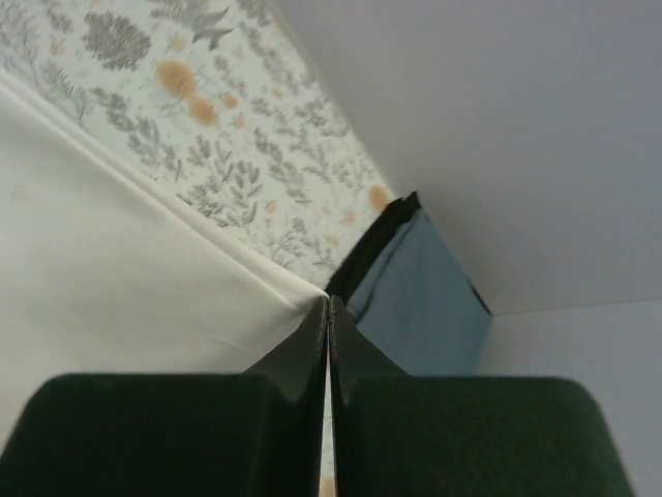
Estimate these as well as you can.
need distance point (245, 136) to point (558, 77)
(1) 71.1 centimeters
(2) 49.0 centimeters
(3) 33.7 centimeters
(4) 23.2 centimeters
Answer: 3
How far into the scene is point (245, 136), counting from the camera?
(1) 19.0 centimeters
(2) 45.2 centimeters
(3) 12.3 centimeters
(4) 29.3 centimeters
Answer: 2
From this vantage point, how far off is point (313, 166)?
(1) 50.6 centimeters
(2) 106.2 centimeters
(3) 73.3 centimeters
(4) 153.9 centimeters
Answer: 1
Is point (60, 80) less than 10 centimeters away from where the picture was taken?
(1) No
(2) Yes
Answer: 1
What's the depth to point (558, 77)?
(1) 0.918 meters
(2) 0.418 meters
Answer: 2
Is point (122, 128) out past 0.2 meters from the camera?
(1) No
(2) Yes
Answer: 2
